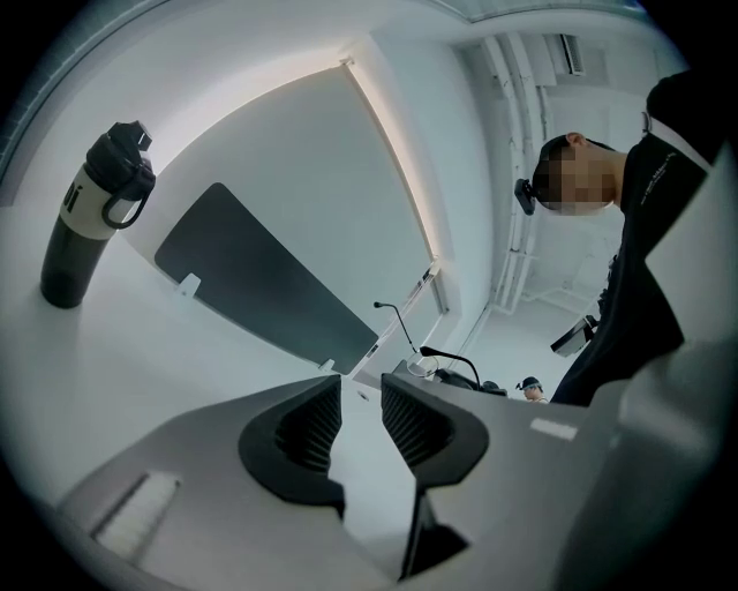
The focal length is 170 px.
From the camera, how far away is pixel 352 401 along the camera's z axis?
58.6cm

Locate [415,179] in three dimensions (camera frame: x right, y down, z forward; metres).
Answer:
(0.264, -0.601, 0.806)

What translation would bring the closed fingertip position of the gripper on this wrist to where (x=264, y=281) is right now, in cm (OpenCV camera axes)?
(-27.7, -8.5, 31.5)

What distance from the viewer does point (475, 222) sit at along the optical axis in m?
1.228

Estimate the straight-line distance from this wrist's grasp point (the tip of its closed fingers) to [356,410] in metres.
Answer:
0.561

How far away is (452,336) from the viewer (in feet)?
5.629

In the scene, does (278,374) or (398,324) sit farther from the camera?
(398,324)

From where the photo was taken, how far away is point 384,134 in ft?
2.046

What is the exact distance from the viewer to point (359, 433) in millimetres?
408

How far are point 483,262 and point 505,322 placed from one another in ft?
4.214

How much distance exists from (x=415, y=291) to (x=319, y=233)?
2.983ft

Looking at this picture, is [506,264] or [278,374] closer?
[278,374]

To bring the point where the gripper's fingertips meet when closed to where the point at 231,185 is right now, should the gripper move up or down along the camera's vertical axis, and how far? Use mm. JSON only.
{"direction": "up", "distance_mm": 367}

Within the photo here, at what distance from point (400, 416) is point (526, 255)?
8.007 ft

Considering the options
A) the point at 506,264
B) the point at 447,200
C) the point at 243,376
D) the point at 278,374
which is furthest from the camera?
the point at 506,264

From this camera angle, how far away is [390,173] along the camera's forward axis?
0.721 meters

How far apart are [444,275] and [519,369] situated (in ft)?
6.352

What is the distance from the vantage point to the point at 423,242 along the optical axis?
1056 mm

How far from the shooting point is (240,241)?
1.166 ft

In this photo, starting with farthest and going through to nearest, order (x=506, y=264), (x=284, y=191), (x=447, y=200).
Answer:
(x=506, y=264)
(x=447, y=200)
(x=284, y=191)

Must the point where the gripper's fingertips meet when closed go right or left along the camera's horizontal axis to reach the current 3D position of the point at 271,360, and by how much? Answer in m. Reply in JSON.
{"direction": "left", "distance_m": 0.271}

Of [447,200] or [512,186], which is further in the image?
[512,186]

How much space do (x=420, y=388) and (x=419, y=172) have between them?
97.9cm

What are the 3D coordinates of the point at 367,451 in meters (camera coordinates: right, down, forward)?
(0.004, 0.396, 0.343)

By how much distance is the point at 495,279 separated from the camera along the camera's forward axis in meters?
2.230

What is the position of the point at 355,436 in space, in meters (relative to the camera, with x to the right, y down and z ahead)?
(-0.027, 0.380, 0.380)

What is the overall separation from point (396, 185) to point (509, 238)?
173.5cm
